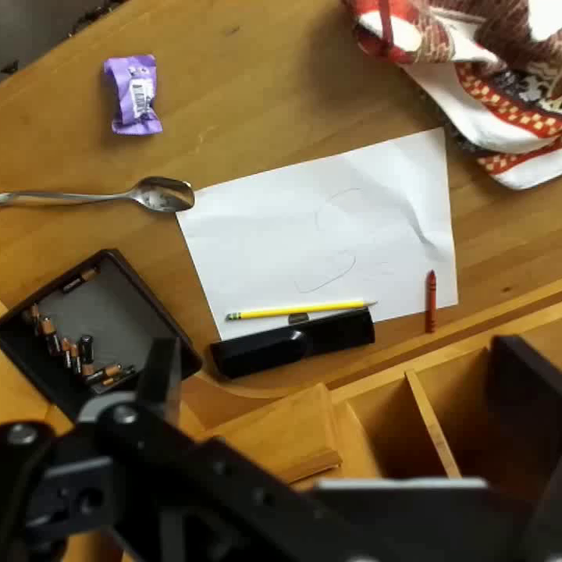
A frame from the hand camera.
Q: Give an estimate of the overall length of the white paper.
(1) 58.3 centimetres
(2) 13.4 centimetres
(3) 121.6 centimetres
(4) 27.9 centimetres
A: 4
